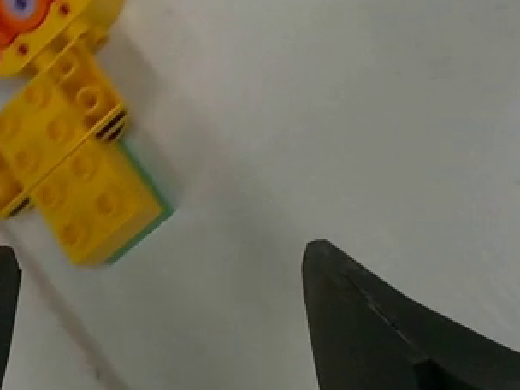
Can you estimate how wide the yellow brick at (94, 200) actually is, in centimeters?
~3.4 centimeters.
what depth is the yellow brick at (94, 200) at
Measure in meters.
~0.225 meters.
